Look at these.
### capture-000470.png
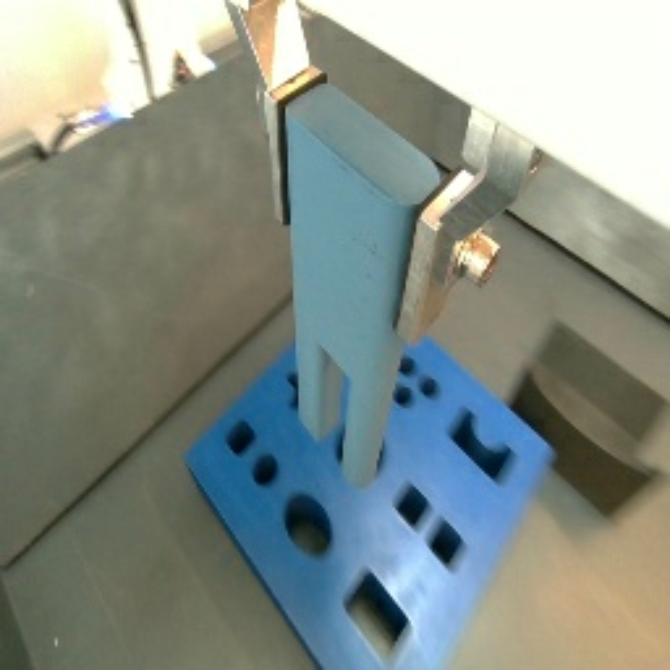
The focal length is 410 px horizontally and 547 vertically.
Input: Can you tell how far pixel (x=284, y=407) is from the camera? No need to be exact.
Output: 374 mm
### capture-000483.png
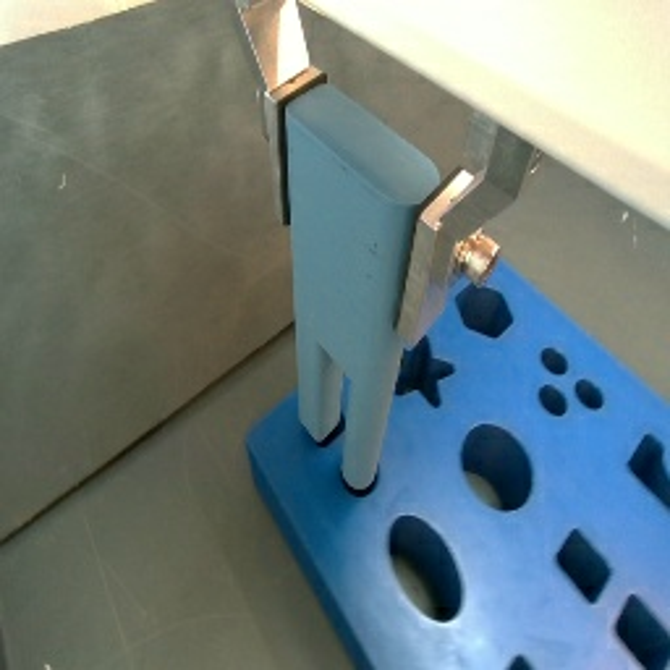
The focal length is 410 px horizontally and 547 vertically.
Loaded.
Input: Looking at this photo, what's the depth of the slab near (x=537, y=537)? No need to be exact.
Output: 222 mm
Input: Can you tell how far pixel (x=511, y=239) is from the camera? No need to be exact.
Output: 427 mm
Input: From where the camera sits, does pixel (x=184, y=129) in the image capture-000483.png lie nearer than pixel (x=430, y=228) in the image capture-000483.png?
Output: no
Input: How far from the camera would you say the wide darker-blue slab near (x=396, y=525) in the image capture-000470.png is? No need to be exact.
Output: 323 mm
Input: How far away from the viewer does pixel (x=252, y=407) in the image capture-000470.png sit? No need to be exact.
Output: 374 mm
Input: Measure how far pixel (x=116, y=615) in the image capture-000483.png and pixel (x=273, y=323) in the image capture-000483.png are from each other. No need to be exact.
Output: 189 mm
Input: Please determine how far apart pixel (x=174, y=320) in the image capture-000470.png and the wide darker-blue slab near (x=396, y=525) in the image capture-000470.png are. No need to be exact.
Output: 266 mm
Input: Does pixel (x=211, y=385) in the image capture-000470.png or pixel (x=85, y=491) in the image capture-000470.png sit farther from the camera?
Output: pixel (x=211, y=385) in the image capture-000470.png
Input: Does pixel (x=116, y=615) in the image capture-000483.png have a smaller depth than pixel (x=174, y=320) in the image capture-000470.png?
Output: yes
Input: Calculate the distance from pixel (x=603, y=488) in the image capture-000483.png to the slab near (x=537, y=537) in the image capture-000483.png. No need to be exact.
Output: 51 mm
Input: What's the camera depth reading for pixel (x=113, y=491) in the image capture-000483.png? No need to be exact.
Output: 283 mm
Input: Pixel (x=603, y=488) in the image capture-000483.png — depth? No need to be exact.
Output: 237 mm
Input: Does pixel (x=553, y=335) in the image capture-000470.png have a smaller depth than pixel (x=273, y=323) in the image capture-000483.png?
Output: no
